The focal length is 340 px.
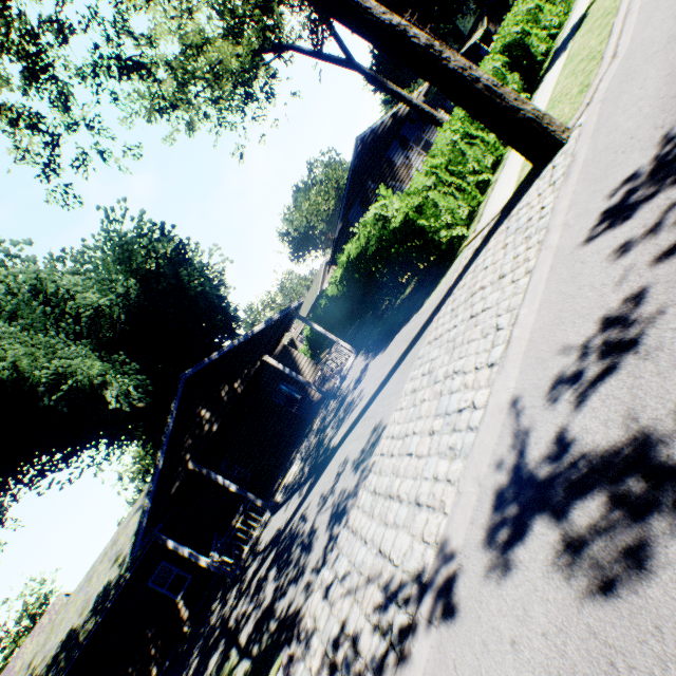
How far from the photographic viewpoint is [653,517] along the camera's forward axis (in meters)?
2.18

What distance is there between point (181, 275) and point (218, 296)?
495 centimetres

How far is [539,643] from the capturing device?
2.36 m

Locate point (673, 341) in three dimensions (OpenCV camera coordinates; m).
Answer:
(2.69, 0.03, 2.71)

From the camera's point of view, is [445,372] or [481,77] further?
[481,77]

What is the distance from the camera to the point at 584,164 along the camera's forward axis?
5.84m

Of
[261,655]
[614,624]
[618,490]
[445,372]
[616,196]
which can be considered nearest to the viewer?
[614,624]

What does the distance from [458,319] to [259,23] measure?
25401 mm

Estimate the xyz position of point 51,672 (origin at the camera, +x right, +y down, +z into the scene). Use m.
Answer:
(-11.59, 13.51, 13.66)

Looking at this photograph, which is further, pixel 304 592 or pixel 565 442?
pixel 304 592

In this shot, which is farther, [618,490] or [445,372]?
[445,372]

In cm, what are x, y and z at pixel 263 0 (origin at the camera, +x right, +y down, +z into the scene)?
(-396, -1794, 1797)

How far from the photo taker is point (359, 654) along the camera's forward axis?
395 cm

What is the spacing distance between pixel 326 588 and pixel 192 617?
14422 mm

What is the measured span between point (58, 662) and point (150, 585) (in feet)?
12.5

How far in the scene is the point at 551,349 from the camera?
3961 mm

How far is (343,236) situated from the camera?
1056 inches

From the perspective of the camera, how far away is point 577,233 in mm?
4832

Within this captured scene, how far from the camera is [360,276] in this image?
14117mm

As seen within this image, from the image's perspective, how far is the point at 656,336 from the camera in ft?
9.43

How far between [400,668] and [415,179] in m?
10.9

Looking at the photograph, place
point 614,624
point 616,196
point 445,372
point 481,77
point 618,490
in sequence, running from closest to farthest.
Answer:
1. point 614,624
2. point 618,490
3. point 616,196
4. point 445,372
5. point 481,77

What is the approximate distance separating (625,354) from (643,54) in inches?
273
